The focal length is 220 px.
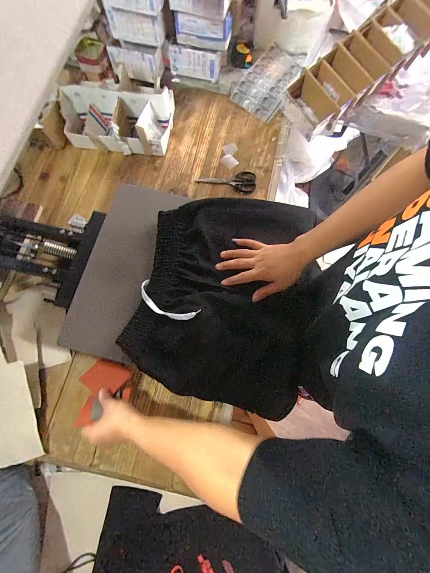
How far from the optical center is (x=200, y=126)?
0.751m

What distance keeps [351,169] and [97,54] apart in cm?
168.3

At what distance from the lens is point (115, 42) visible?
74.1 cm

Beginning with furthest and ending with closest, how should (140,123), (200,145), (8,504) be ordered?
1. (200,145)
2. (140,123)
3. (8,504)

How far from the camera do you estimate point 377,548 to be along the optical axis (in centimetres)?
107.5

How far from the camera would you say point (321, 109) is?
31.83 inches

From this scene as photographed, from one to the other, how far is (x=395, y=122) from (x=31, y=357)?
1.311 meters

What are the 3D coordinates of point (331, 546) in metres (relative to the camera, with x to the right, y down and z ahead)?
(0.586, 1.303, 1.113)

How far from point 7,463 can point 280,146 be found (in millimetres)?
1115

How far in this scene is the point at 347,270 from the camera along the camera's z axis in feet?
1.082

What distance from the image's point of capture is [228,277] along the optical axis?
457 millimetres

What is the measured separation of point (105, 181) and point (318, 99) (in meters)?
0.773

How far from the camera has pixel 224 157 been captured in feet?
2.363

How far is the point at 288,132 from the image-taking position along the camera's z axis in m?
0.741

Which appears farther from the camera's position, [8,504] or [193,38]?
[193,38]

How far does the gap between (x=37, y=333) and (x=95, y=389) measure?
0.227 m

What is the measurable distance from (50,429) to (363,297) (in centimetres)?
68.4

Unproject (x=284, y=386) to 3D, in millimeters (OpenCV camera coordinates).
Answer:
(131, 190, 421)

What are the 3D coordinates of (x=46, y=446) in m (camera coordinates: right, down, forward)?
(-0.379, 0.360, 0.500)

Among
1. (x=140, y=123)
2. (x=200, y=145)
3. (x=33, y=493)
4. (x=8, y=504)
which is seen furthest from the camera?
(x=200, y=145)

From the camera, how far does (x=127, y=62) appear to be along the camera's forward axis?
0.711 metres

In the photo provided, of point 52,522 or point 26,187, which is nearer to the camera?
point 52,522

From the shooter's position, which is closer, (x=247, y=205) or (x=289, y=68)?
(x=247, y=205)
